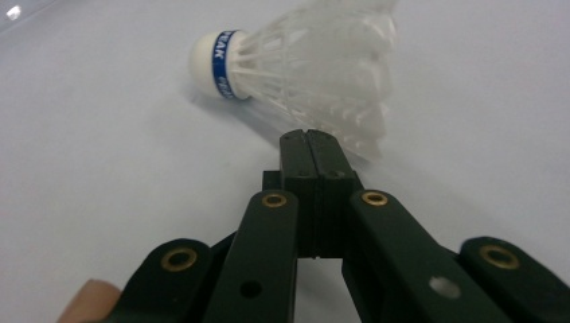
Estimate depth: point 358,148. Give it in centimetres.

14.2 centimetres.

Estimate how far from the lens point 79,216 is. Give it in centimetres.

16.0 centimetres.

Is point 381,211 nearer than 16 centimetres to the camera or not?

Yes.

what is distance of point 511,151 to the camera
Give it in centimetres.

16.3 centimetres.

Which is closer to the camera if you compare point 421,189 and point 456,292?

Point 456,292.

Distance of point 554,62 from camera < 30 centimetres?

Yes.

Let me check the distance from point 456,292 to point 381,211. Give it in centimetres.

2.6 centimetres.

